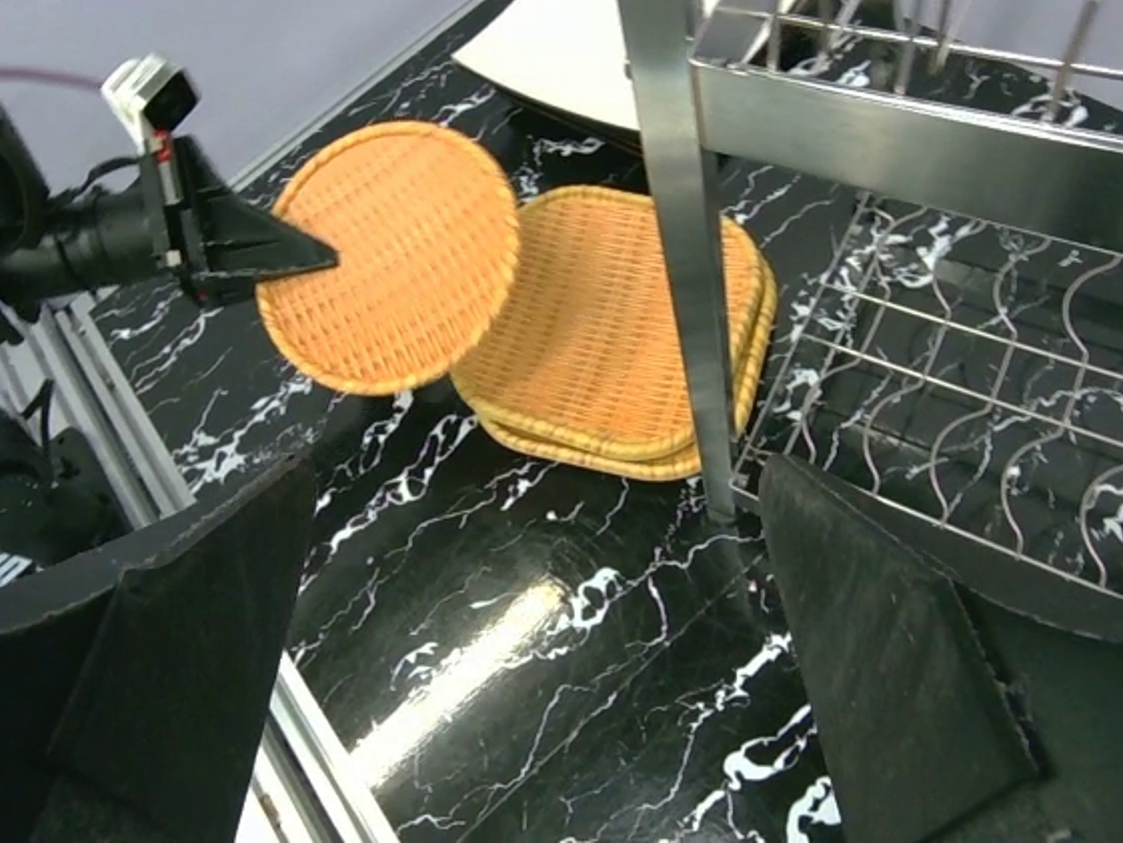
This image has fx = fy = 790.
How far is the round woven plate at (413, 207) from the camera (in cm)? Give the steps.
Actual size ~ 18.0 cm
Edges: (362, 393), (420, 122)
Size in the image = sqrt((420 - 362)**2 + (393 - 122)**2) = 277 px
Distance = focal length * actual size / size in the image = 790 * 18.0 / 277 = 51.3 cm
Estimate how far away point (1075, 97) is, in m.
0.584
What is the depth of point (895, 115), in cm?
17.1
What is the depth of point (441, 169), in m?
0.506
